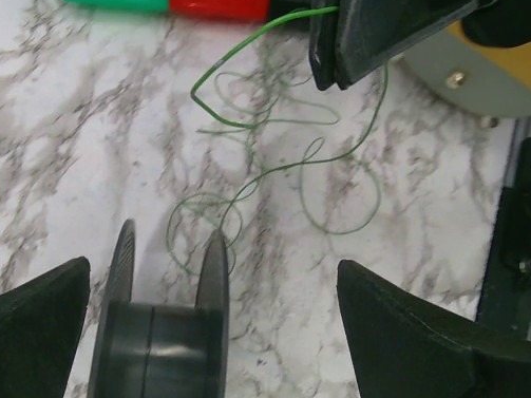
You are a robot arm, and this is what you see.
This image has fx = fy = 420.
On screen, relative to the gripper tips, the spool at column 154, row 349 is lower.
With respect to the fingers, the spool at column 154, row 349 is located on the left.
